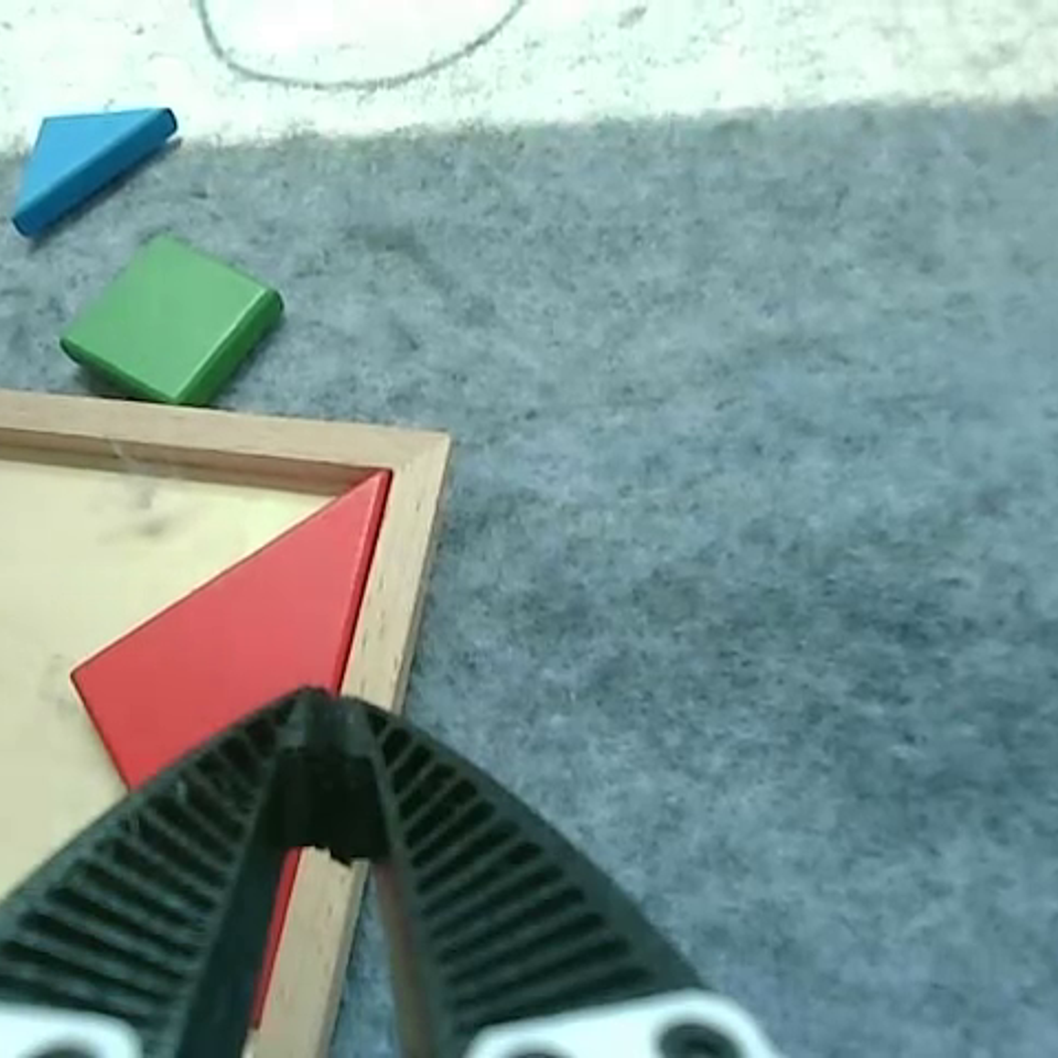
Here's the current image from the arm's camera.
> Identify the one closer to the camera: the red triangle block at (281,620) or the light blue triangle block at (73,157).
the red triangle block
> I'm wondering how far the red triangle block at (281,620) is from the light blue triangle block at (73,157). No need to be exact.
136 millimeters
